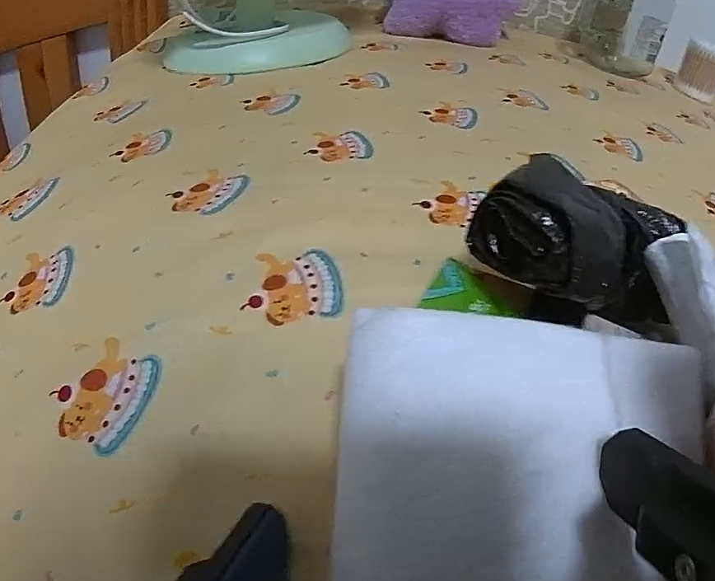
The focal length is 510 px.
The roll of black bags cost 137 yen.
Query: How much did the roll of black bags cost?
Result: 137 yen
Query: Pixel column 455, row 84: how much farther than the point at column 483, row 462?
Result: ~0.271m
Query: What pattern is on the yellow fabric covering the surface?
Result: Repeated cartoon animals on plates, with cherries
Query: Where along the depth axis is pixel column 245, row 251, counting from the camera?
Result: ~0.198m
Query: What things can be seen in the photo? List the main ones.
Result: Tablecloth, black roll, folded white sheet, green packet, pale green base, purple plush item, clear jar, gripper jaws
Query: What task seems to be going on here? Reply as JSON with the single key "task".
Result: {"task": "handling a folded white sheet on a table with a gripper"}
